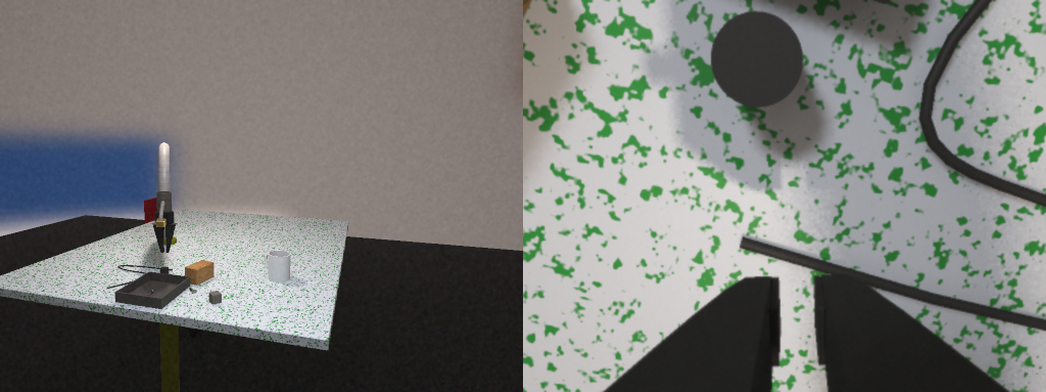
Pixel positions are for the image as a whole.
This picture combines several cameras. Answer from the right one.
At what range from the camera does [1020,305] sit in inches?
8.02

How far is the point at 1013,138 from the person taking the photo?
18.5cm

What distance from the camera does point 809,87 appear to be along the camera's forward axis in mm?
180

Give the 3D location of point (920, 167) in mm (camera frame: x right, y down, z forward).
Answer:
(58, -12, 188)

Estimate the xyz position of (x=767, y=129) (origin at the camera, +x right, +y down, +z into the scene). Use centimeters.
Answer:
(-0.7, -2.7, 18.4)

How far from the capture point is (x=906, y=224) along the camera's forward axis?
0.19 m

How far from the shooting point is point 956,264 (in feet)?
0.65

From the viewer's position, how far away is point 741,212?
0.634 ft

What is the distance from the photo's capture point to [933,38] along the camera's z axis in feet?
0.57

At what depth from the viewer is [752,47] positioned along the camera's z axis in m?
0.14

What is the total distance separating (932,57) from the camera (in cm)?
17.7
